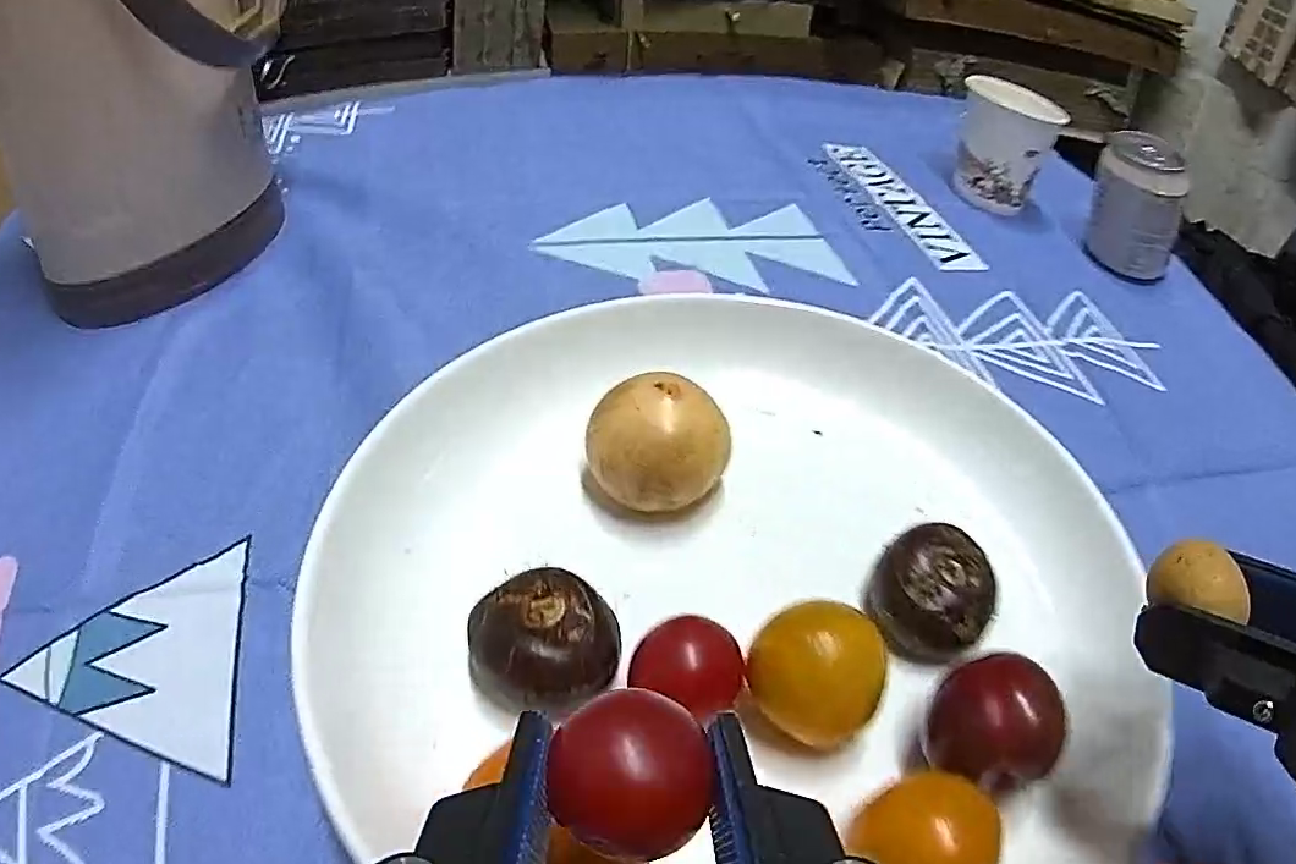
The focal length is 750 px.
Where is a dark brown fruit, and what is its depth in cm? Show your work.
Position in the image: (542, 637)
Opposite edges: (475, 667), (612, 612)
Apparent size = sqrt((612 - 475)**2 + (667 - 612)**2) = 148 px
True size ~ 3.9 cm
Depth = focal length * true size / apparent size = 750 * 3.9 / 148 = 19.8 cm
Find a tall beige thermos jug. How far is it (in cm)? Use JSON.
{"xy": [114, 40], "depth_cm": 22.1}
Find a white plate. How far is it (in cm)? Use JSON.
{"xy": [861, 438], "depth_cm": 27.2}
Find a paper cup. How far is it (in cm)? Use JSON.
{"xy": [1010, 128], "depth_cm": 38.6}
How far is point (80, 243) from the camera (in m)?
0.293
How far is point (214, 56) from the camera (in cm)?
26.1
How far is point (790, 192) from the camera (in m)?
0.421
